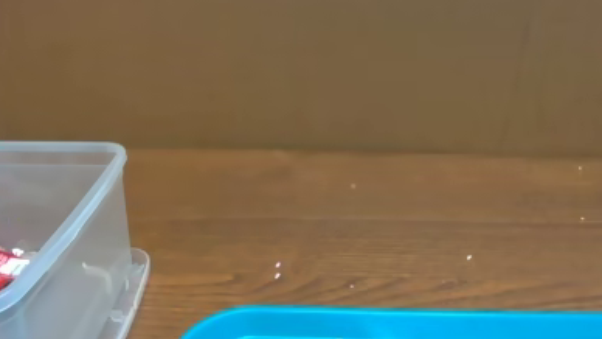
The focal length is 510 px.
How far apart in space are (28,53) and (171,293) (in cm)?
38.4

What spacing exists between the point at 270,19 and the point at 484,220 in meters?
0.311

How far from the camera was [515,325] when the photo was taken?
0.328 meters

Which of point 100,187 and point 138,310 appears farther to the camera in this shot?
point 138,310

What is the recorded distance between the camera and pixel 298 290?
0.383m

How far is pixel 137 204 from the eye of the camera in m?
0.507

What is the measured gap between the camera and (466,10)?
1.799 ft

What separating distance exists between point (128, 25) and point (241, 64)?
13.1 centimetres

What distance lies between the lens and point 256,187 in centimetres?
54.0

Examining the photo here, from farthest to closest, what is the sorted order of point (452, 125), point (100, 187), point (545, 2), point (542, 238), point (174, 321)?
point (452, 125) > point (545, 2) > point (542, 238) > point (174, 321) > point (100, 187)

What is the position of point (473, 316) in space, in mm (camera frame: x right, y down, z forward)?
(118, 100, 332)

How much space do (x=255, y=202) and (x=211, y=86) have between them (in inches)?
6.78

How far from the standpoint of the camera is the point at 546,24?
550 mm

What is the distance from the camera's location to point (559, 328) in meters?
0.326

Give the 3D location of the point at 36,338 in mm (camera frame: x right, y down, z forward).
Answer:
(-129, 82, 243)

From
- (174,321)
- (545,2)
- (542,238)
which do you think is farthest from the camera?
(545,2)

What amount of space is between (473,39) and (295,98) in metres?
0.210

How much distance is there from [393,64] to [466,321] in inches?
13.08

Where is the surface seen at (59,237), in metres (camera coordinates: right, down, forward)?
(-0.122, 0.035, 0.258)

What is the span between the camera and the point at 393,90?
0.593 meters

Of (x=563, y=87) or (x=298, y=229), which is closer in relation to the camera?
(x=298, y=229)

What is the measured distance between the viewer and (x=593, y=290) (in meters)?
0.378

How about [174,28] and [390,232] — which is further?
[174,28]
